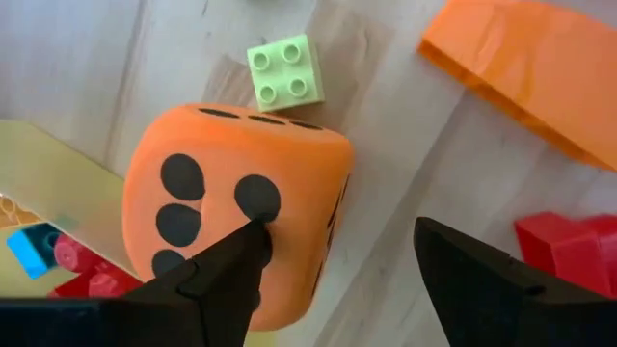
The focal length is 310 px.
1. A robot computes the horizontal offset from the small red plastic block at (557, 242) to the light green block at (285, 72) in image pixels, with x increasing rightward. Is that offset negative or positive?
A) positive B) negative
B) negative
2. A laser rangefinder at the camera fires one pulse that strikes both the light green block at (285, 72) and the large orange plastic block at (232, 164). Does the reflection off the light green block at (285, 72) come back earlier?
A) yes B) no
B) no
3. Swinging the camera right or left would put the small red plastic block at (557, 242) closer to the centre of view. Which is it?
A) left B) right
B) right
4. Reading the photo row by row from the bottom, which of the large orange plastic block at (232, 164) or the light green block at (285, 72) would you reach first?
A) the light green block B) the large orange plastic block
B) the large orange plastic block
